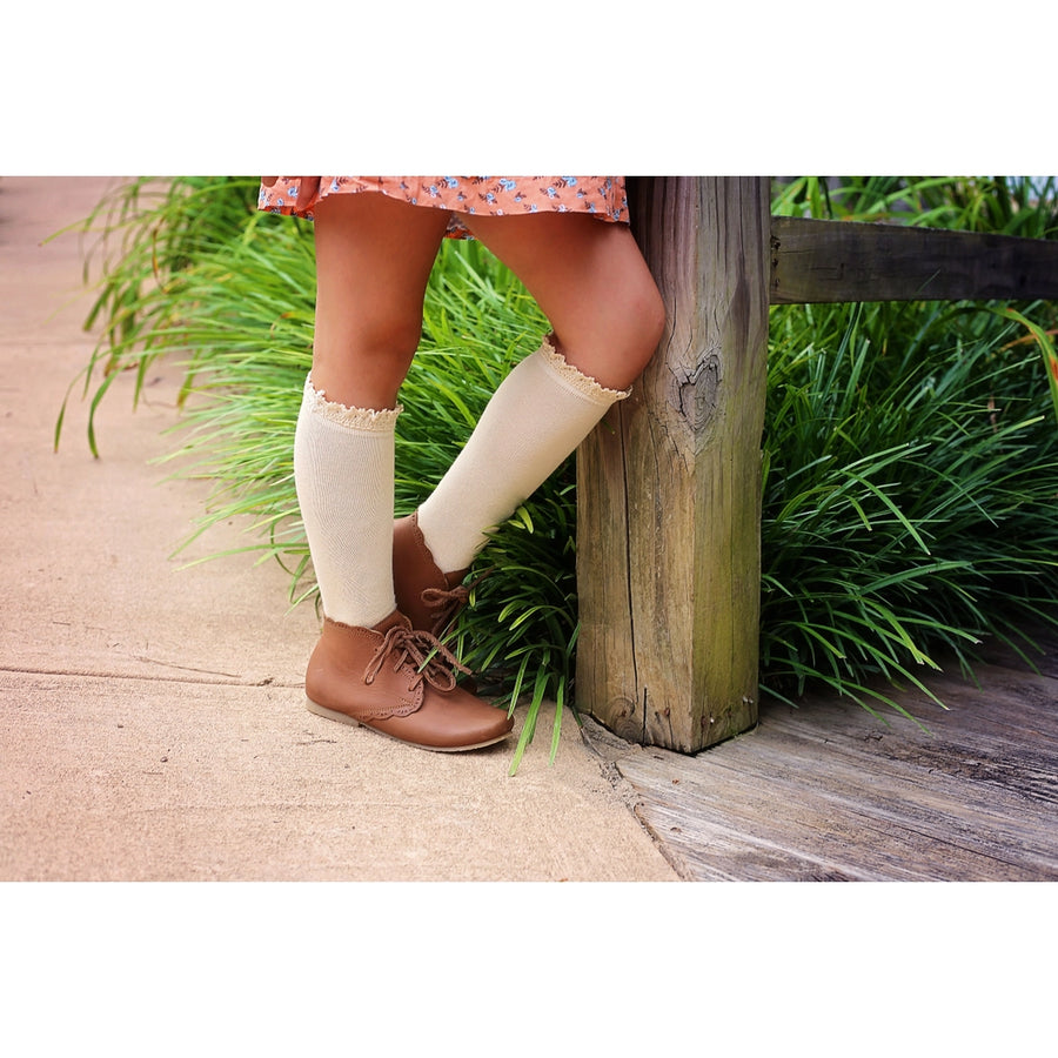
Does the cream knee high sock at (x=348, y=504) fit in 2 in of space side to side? no
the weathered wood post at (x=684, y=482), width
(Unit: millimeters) 168 mm
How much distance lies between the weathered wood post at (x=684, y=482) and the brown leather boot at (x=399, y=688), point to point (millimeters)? 337 mm
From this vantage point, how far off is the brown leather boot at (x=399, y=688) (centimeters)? 153.8 cm
